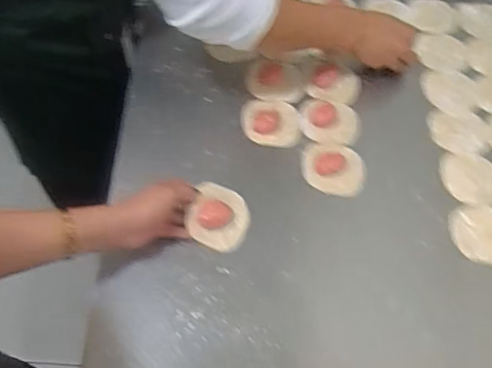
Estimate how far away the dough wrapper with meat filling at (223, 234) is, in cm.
60.1
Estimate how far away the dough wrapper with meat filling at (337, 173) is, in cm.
66.5
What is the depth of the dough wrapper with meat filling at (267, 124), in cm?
70.4
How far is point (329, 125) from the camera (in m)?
0.70
